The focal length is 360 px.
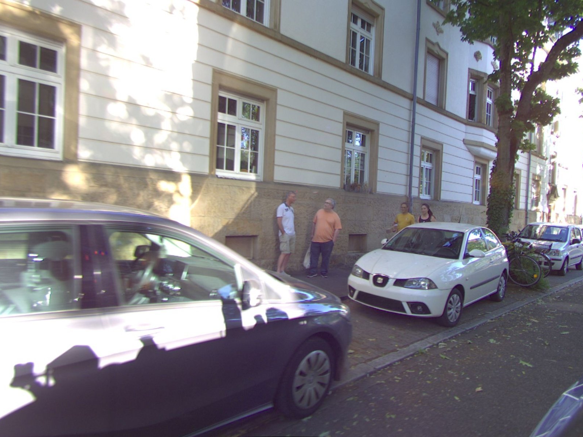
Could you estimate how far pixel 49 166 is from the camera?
5085mm

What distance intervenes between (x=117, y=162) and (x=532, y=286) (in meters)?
9.12

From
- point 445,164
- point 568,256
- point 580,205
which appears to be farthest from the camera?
point 580,205

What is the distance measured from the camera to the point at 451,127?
1321 centimetres

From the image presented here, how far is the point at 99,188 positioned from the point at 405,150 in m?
8.84

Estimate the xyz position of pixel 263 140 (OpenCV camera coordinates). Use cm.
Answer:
(-62, -164, 791)

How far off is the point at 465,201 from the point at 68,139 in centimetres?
1349

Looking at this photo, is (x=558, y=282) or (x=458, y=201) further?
(x=458, y=201)

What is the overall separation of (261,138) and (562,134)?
23.7 meters

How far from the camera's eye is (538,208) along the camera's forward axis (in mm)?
21085

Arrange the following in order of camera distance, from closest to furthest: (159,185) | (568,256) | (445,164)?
(159,185), (568,256), (445,164)

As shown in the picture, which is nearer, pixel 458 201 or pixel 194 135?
pixel 194 135

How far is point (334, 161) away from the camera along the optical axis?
9161mm

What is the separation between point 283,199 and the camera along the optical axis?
8036mm

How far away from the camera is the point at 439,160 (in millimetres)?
12998

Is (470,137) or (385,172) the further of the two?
(470,137)

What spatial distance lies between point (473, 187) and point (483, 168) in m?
1.79

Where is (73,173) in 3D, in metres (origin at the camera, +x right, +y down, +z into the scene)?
(-3.23, -0.64, 5.30)

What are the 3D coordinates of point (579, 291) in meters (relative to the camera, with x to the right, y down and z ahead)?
(6.46, 1.58, 8.25)

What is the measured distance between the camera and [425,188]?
12.7 meters

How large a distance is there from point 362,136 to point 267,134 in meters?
3.61

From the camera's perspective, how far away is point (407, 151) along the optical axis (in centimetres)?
1137

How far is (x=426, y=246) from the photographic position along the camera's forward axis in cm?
610
